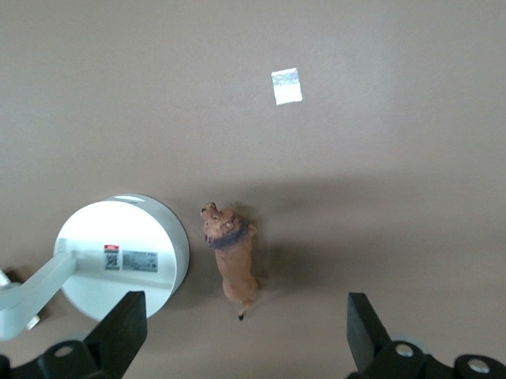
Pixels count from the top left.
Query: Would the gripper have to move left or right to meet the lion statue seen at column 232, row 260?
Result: The answer is left.
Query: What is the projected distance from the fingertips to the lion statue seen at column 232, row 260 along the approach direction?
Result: Looks like 11.3cm.
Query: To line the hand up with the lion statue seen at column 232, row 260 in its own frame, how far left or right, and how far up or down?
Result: It's 2.0cm left and 2.1cm down.
